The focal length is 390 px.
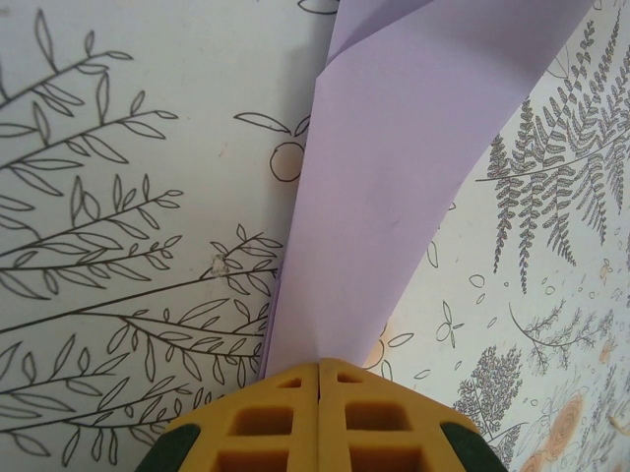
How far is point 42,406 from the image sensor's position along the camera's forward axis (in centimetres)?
6.2

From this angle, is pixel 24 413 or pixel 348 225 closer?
pixel 24 413

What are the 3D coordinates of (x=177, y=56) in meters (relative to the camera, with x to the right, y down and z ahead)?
(-0.022, -0.029, 0.062)

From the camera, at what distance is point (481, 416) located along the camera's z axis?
155mm

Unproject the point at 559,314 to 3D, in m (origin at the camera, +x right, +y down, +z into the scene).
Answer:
(0.115, 0.036, 0.178)

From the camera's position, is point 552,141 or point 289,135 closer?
point 289,135

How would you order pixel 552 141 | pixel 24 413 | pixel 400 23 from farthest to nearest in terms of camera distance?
pixel 552 141, pixel 400 23, pixel 24 413

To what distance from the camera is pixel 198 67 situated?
0.064m

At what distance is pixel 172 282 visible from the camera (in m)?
0.070

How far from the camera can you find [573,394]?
216 millimetres

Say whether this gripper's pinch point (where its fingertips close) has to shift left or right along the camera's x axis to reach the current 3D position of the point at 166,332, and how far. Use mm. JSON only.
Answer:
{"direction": "left", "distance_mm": 29}

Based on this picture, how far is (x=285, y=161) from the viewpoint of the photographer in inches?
3.07

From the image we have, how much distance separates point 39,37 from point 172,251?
0.119 ft

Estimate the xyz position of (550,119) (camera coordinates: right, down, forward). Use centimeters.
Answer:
(8.4, -4.1, 13.4)

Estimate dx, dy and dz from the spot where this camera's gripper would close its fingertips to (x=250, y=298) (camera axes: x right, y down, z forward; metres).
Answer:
(-0.014, -0.022, -0.013)

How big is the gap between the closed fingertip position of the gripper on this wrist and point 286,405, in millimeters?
24

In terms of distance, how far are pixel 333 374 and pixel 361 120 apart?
0.054 metres

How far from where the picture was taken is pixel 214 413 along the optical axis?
0.221ft

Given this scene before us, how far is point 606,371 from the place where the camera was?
0.242 m

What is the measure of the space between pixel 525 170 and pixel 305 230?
0.300 feet

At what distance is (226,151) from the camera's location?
0.231ft

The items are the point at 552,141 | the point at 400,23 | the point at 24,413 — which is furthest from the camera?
the point at 552,141

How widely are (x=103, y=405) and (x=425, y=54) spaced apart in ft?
0.319

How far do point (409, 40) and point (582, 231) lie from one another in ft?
0.456

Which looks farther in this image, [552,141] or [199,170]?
[552,141]

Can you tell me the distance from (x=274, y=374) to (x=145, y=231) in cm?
4.3

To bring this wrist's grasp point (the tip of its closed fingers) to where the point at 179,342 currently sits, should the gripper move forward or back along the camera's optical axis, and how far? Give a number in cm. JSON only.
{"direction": "back", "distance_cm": 2.0}
